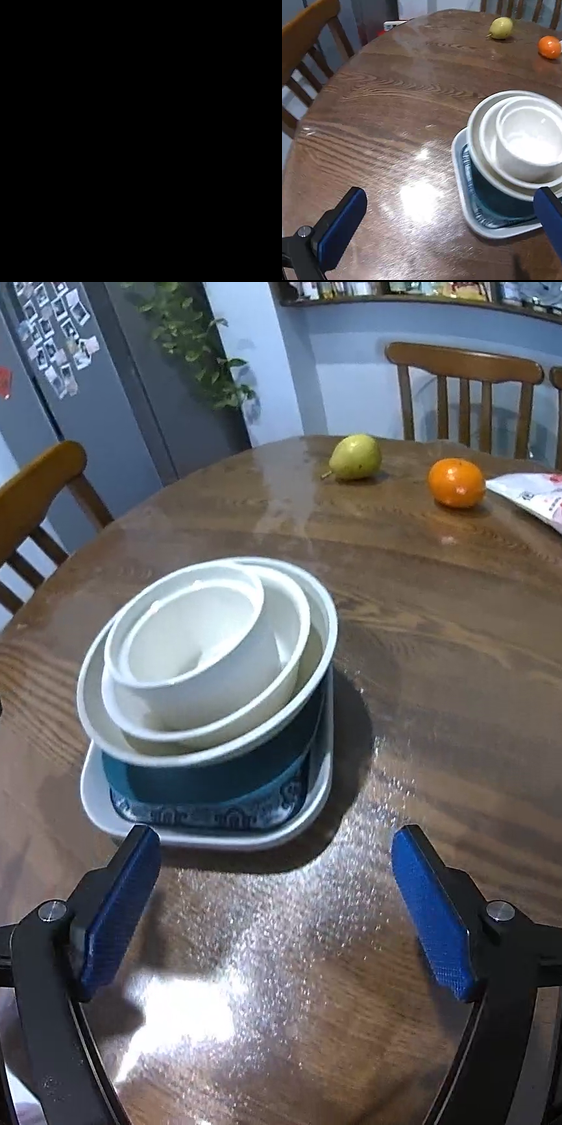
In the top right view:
Operator: Where along the depth axis is pixel 507,49, counting from the camera?
Robot: That's 41 centimeters.
Operator: How much further from the lens than pixel 422,57 is pixel 410,0?
Robot: Pixel 410,0 is farther by 76 centimeters.
Operator: How far away from the viewer does the pear located at 501,28 sit?
Robot: Close to 40 centimeters.
Operator: The square plate located at 486,226 and pixel 512,61: how much farther off is the second one?
Robot: That's about 18 centimeters.
Operator: Please report the distance between the lens and the round wooden desk located at 386,101.
Robot: It's 34 centimeters away.
Operator: How far is pixel 418,5 from me, looking through this camera?
Robot: Depth: 118 centimeters.
Operator: Tell me the distance from the viewpoint to pixel 336,244.
Robot: Roughly 8 centimeters.
Operator: Give me the depth of pixel 322,148.
Robot: I'd say 29 centimeters.
